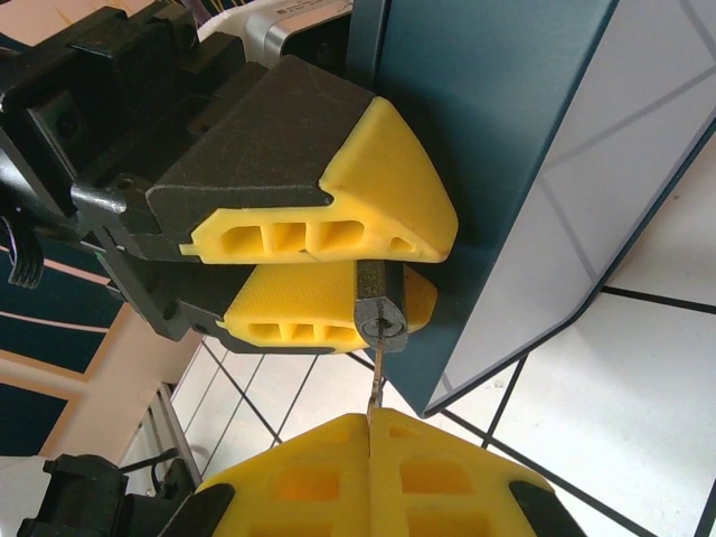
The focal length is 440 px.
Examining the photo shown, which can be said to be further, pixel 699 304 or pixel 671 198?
pixel 671 198

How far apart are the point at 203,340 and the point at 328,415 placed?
1.173ft

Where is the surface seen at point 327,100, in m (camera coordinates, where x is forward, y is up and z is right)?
(0.106, 0.042, -0.007)

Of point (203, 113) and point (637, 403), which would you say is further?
point (637, 403)

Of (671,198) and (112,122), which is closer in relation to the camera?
(112,122)

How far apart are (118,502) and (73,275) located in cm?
36.1

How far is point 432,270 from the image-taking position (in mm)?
139

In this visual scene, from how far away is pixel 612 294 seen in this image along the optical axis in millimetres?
232

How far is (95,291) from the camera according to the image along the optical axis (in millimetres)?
643

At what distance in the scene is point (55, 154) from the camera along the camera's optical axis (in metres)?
0.10

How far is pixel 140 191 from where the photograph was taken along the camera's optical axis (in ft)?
0.31

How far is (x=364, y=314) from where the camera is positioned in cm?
11.2

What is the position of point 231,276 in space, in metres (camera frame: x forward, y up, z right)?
(0.138, -0.001, -0.040)

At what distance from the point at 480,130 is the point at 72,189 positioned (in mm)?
94

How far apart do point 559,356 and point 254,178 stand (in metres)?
0.21

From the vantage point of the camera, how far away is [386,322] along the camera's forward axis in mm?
115

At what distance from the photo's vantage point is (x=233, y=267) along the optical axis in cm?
14.1
